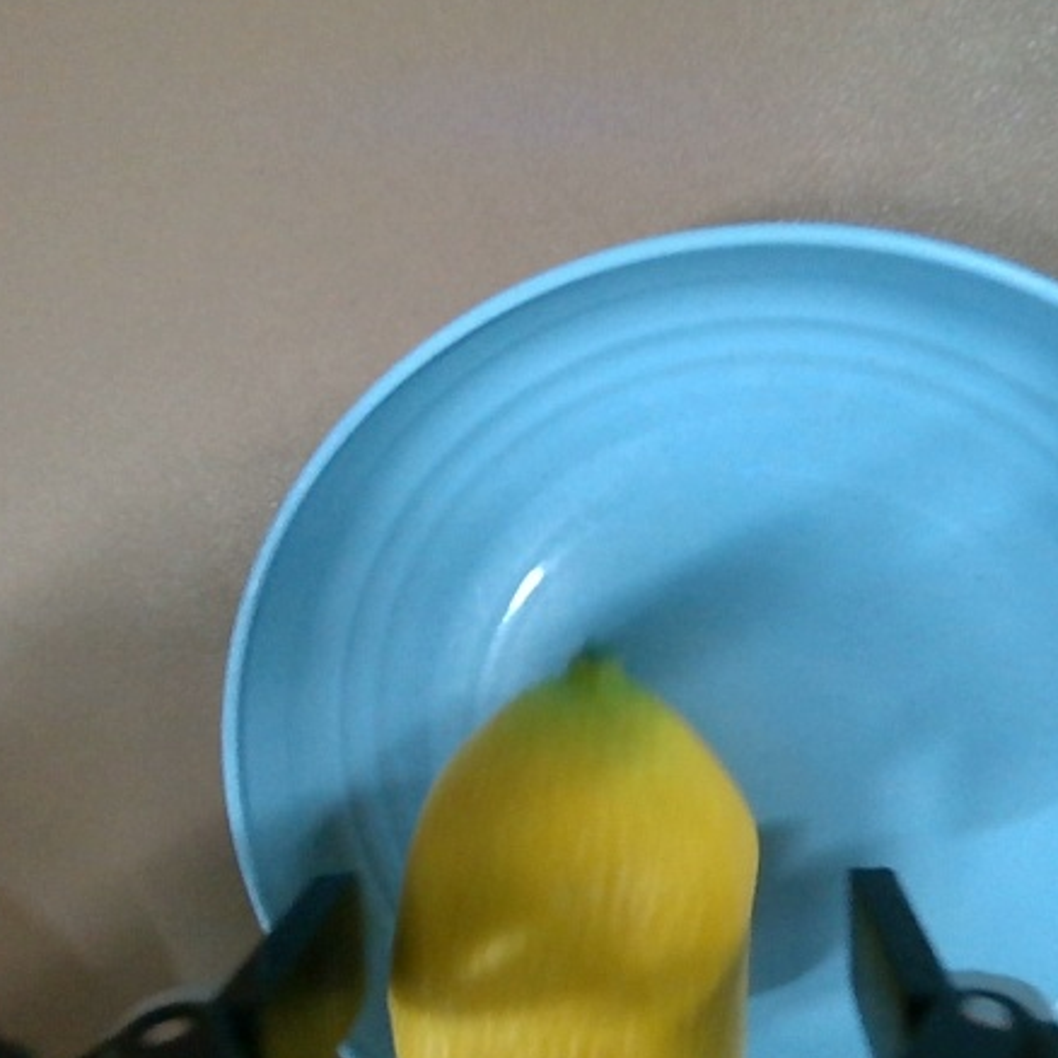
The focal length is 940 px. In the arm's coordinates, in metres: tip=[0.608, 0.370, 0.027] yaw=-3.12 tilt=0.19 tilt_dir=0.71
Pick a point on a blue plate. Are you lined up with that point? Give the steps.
Blue plate: at (979, 624)
Going straight down, the gripper lands at: (608, 892)
Gap right in the picture ≈ 0.064 m
Gap up in the picture ≈ 0.044 m
Picture right, in the arm's axes = (cos(yaw), sin(yaw)) = (cos(-3.12), sin(-3.12)) = (-1.000, -0.022)
Picture up, in the arm's axes = (-sin(yaw), cos(yaw)) = (0.022, -1.000)
Move = gap right · picture right + gap up · picture up = 0.064 · (-1.000, -0.022) + 0.044 · (0.022, -1.000) = (-0.063, -0.045) m
Goal = tip + move = (0.608, 0.370) + (-0.063, -0.045) = (0.545, 0.325) m
Distance to move = √((-0.063)² + (-0.045)²) = 0.077 m
Lined up (within 0.02 m)? 0.077 ≥ 0.02, so no
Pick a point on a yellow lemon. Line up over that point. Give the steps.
Yellow lemon: at (578, 899)
Going straight down, the gripper lands at: (608, 892)
Gap right in the picture ≈ 0.001 m
Gap up in the picture ≈ 0.016 m
Picture right, in the arm's axes = (cos(yaw), sin(yaw)) = (cos(-3.12), sin(-3.12)) = (-1.000, -0.022)
Picture up, in the arm's axes = (-sin(yaw), cos(yaw)) = (0.022, -1.000)
Move = gap right · picture right + gap up · picture up = 0.001 · (-1.000, -0.022) + 0.016 · (0.022, -1.000) = (-0.001, -0.016) m
Goal = tip + move = (0.608, 0.370) + (-0.001, -0.016) = (0.607, 0.354) m
Distance to move = √((-0.001)² + (-0.016)²) = 0.016 m
Lined up before the move (within 0.02 m)? 0.016 < 0.02, so yes
